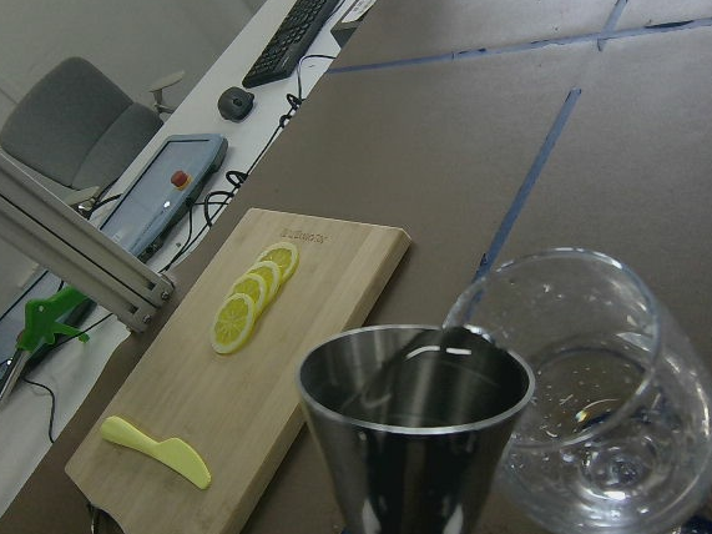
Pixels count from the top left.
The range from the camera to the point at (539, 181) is 19 inches.
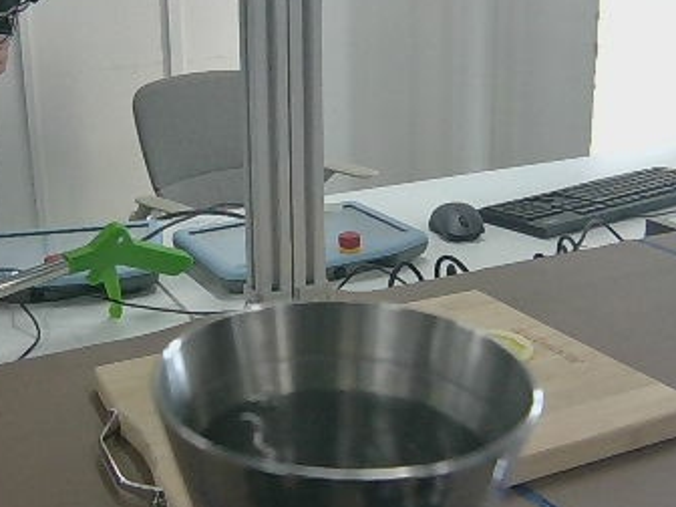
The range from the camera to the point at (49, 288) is 44 inches.
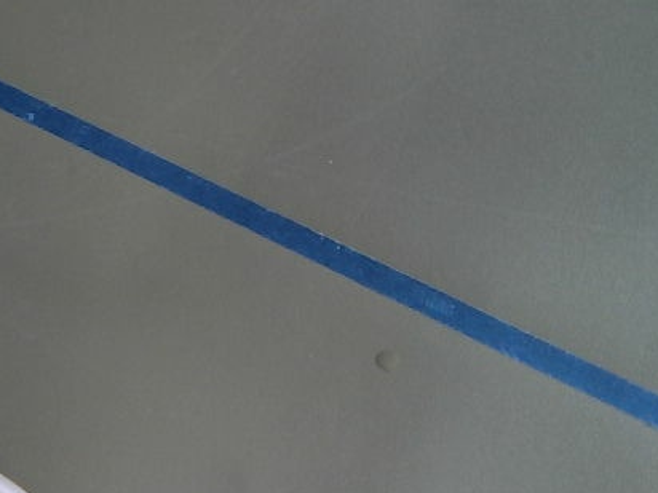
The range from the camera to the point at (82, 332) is 11 inches.
